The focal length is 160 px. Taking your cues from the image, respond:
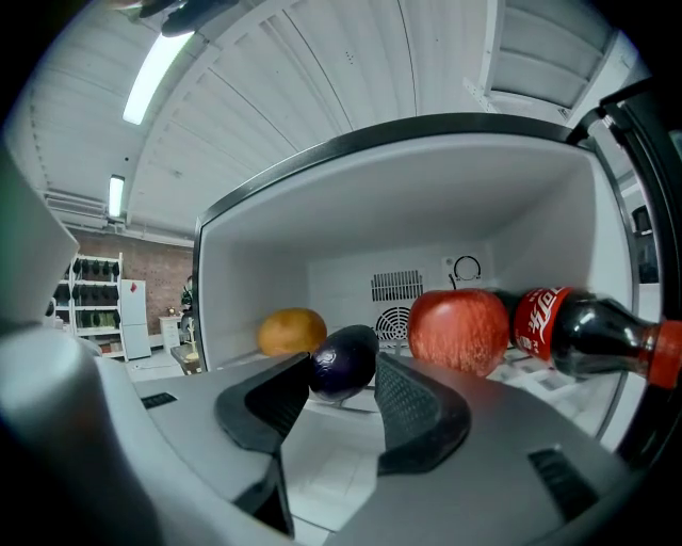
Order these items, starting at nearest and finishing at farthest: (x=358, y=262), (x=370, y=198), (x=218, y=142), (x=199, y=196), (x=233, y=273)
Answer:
(x=370, y=198)
(x=233, y=273)
(x=358, y=262)
(x=218, y=142)
(x=199, y=196)

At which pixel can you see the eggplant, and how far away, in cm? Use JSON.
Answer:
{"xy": [346, 362], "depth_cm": 9.7}

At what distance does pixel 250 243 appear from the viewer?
18.9 centimetres

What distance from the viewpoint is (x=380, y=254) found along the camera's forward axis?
274 millimetres

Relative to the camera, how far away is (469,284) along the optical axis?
0.221 metres

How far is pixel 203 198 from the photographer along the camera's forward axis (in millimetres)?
2219

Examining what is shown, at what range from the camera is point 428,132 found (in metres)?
0.066

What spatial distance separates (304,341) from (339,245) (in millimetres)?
151

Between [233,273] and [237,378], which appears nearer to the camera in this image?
[237,378]

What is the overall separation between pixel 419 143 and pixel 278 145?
7.320 ft

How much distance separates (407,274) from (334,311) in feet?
0.493

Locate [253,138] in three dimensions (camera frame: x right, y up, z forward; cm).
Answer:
(-100.6, 153.1, 137.8)

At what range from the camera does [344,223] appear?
0.166 metres

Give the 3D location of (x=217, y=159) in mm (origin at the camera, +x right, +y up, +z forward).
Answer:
(-1604, 1470, 1525)

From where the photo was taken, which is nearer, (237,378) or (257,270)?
(237,378)

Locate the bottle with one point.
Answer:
[581, 334]

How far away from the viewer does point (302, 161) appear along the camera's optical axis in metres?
0.094

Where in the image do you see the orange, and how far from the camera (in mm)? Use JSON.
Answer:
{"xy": [290, 332], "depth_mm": 145}

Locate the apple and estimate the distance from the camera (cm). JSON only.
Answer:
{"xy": [458, 332], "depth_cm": 8.0}

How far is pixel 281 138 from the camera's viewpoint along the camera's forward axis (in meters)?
1.465

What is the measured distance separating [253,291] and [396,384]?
19.2 cm
